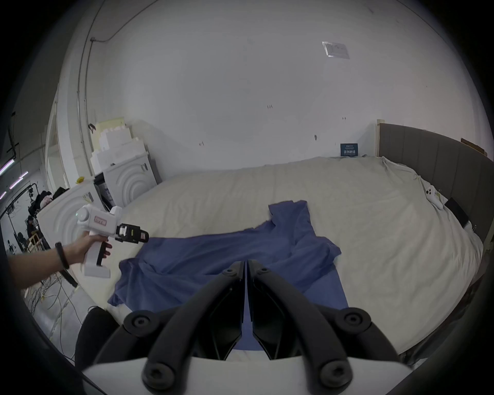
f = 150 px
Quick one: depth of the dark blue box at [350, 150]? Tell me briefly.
Maybe 40.2 in.

